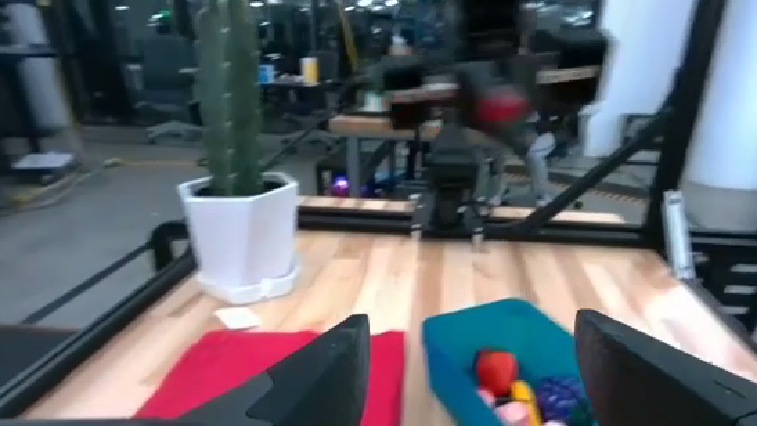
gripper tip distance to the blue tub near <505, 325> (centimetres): 39
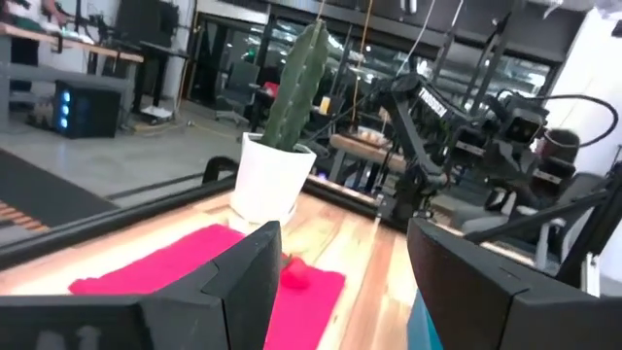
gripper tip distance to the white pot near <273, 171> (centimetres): 44
